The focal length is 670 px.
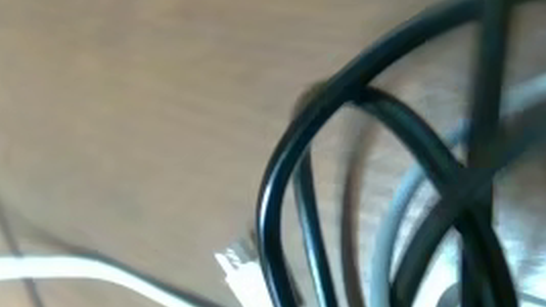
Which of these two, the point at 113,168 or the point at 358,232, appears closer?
the point at 358,232

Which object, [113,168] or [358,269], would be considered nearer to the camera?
[358,269]

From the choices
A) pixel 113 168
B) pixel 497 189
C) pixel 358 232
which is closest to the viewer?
pixel 497 189

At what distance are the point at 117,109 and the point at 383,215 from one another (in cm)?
9.4

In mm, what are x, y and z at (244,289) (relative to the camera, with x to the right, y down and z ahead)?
(-7, 36, 174)

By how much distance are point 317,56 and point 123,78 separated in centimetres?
7.1

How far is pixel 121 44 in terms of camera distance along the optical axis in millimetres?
197

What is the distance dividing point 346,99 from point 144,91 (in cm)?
7.3

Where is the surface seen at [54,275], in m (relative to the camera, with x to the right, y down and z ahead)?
(-0.076, 0.043, 0.232)

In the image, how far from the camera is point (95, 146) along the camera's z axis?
0.688ft

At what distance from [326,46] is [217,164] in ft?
0.149

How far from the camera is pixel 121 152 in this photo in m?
0.202

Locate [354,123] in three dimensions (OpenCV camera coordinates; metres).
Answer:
(0.018, -0.006, 0.148)

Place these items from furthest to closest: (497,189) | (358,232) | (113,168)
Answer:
(113,168)
(358,232)
(497,189)

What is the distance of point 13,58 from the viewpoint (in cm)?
23.6

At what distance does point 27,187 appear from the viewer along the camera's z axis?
238 millimetres

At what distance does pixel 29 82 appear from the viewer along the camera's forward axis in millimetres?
230

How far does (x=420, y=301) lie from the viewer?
5.47 inches

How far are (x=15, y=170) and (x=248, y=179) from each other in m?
0.113

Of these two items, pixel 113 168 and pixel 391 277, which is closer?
pixel 391 277

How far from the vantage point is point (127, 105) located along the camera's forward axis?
198 millimetres

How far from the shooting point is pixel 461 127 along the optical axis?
131 millimetres
